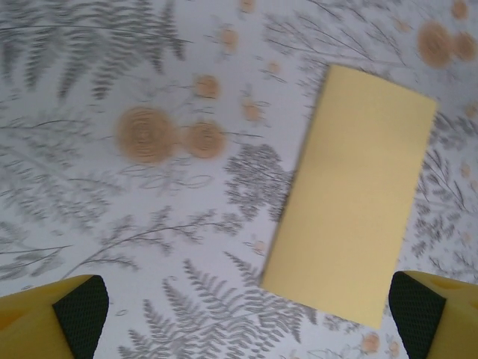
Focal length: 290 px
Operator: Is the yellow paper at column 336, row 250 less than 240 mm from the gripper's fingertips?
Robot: yes
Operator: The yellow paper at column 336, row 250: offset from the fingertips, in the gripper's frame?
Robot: right by 77 mm; down by 87 mm; forward by 124 mm
